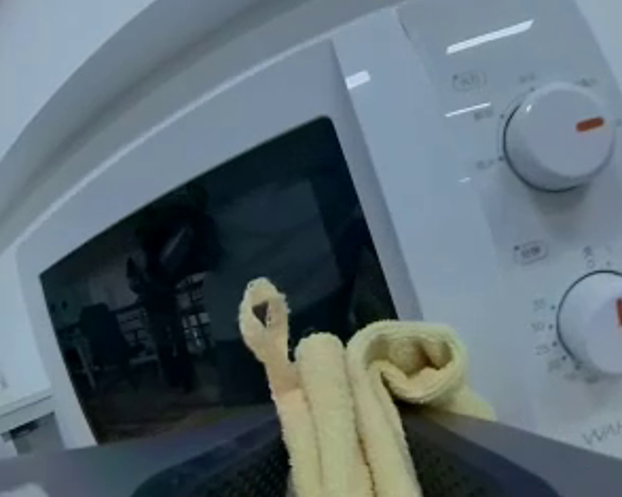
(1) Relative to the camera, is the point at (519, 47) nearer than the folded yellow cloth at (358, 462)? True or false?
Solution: false
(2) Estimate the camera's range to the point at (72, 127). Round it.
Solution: 82 cm
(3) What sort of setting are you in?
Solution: Indoors, right in front of a microwave
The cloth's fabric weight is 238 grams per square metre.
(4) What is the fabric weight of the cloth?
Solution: 238 grams per square metre
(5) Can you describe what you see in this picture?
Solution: I see my gripper holding something soft in front of a white kitchen appliance with a dark door window and two round dials.
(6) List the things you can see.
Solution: A microwave, two control knobs, a yellow cloth, gripper parts
